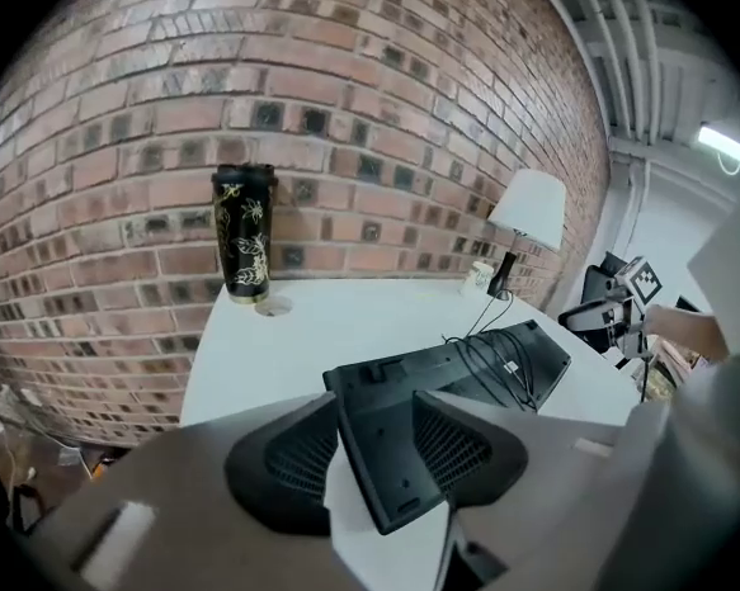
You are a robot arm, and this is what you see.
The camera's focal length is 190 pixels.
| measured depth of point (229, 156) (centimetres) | 22.1 |
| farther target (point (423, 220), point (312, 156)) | point (423, 220) |
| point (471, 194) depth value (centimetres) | 44.7 |
